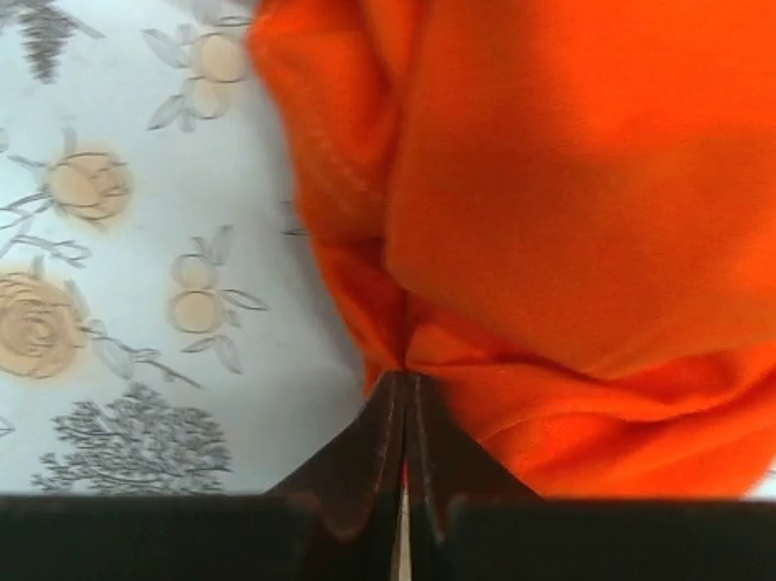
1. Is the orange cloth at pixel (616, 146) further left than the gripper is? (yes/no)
no
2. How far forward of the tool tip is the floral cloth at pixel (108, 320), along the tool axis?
1.9 cm
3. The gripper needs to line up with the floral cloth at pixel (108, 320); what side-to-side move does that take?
left by 7.5 cm
